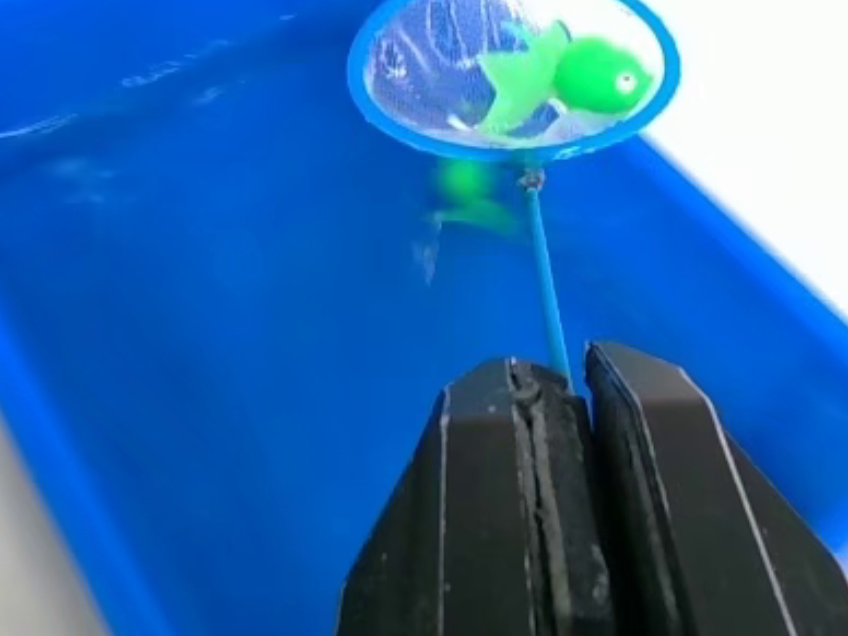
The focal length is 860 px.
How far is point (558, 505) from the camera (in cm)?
6.6
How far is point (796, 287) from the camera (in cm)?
22.7
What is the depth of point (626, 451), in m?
0.07
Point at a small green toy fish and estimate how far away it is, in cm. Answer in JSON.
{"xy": [597, 77], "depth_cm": 20.2}
